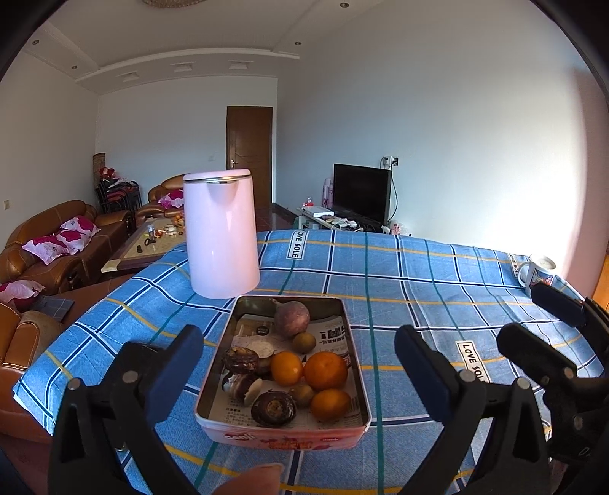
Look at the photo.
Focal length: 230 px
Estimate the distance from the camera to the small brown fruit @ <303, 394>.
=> 204 mm.
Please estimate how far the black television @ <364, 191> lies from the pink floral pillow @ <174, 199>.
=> 2670 mm.
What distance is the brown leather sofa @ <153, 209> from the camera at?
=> 2813 mm.
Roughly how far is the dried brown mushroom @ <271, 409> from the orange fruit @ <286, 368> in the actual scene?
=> 53 mm.
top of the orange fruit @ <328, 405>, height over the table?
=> 32 mm.
